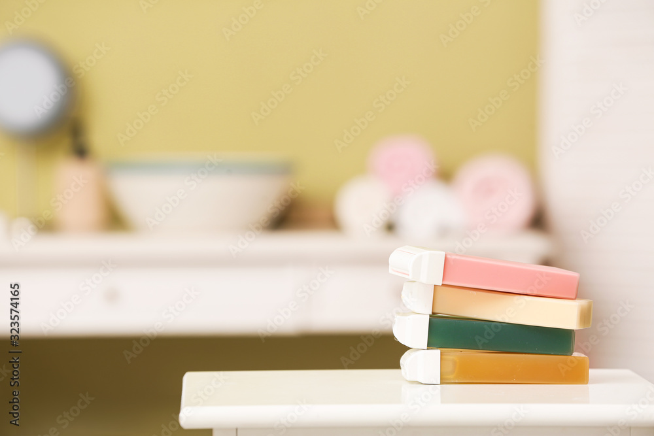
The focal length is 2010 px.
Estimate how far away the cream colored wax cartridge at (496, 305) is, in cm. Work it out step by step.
Opposite edges: (401, 296), (592, 316)
True span ≈ 14.0 cm
Span in the image = √((592 − 401)² + (316 − 296)²) = 192 px
Depth = focal length × true span / span in the image = 2010 × 14.0 / 192 = 146.6 cm
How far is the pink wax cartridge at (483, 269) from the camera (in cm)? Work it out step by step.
Opposite edges: (388, 260), (577, 288)
True span ≈ 14.0 cm
Span in the image = √((577 − 388)² + (288 − 260)²) = 191 px
Depth = focal length × true span / span in the image = 2010 × 14.0 / 191 = 147.3 cm
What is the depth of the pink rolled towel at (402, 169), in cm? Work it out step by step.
Opposite edges: (370, 173), (426, 143)
True span ≈ 7.3 cm
Span in the image = √((426 − 370)² + (173 − 143)²) = 64 px
Depth = focal length × true span / span in the image = 2010 × 7.3 / 64 = 229.3 cm
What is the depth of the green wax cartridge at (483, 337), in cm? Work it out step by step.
Opposite edges: (392, 329), (574, 342)
True span ≈ 13.3 cm
Span in the image = √((574 − 392)² + (342 − 329)²) = 182 px
Depth = focal length × true span / span in the image = 2010 × 13.3 / 182 = 146.9 cm
